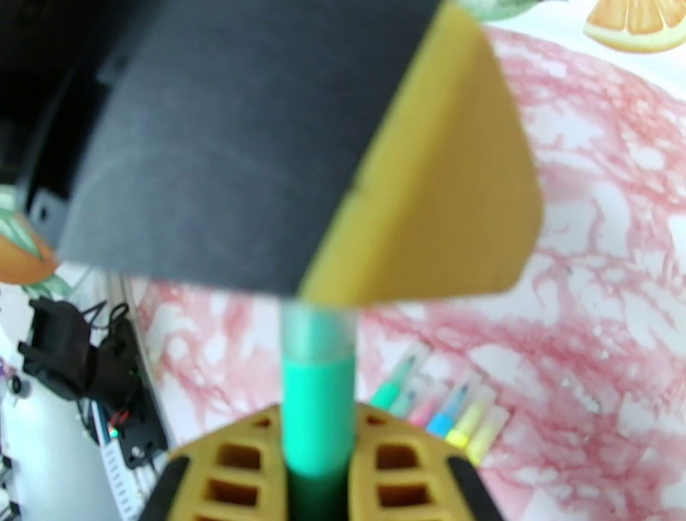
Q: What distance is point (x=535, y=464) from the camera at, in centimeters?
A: 16 cm
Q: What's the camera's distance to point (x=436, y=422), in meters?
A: 0.20 m
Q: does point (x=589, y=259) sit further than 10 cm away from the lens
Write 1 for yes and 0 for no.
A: 1
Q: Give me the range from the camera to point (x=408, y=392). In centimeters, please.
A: 23 cm
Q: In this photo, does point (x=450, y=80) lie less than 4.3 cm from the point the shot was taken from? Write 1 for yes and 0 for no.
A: 1
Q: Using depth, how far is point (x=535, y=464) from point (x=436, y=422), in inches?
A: 3 in
